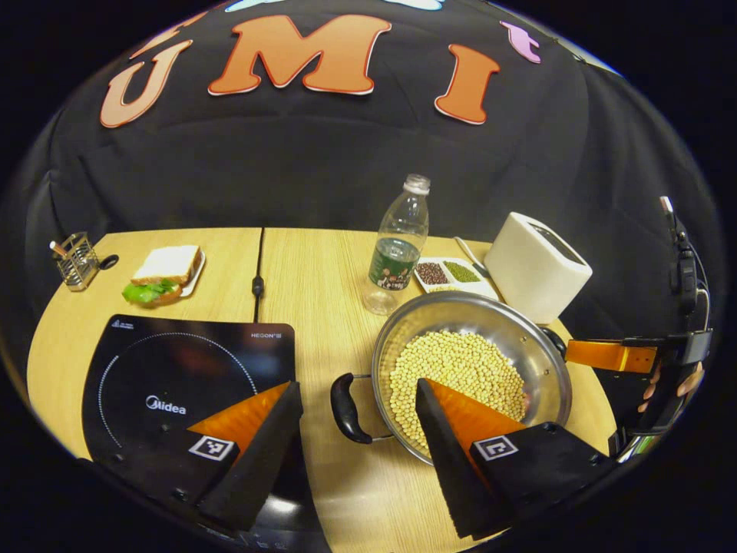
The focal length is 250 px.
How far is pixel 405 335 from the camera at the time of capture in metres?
0.304

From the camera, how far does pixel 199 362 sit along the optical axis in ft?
0.639

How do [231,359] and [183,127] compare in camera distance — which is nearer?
[231,359]

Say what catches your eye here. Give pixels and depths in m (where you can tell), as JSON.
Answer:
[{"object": "little wire holder", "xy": [76, 262]}, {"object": "induction cooktop", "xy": [185, 380], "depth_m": 0.172}, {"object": "sandwich", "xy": [166, 269], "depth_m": 0.309}, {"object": "water bottle", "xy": [396, 246]}]

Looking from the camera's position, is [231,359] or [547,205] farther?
[547,205]

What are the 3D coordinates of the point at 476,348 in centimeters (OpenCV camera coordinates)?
(16.3, 12.1, 32.9)

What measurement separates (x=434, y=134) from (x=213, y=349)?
1.962 ft

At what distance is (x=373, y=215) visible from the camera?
58.9 centimetres

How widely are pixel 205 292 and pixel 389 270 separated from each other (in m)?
0.303

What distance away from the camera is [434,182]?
53.6 centimetres

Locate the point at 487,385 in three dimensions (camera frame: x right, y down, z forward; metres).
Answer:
(0.167, 0.170, 0.279)

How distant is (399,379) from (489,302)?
0.598ft

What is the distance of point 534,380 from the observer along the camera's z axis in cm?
27.2

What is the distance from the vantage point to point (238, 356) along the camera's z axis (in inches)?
8.52

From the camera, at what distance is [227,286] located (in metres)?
0.366

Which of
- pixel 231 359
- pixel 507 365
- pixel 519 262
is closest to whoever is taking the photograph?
pixel 231 359

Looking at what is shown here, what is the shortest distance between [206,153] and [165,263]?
29.6cm

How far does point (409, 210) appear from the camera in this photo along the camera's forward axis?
0.286m
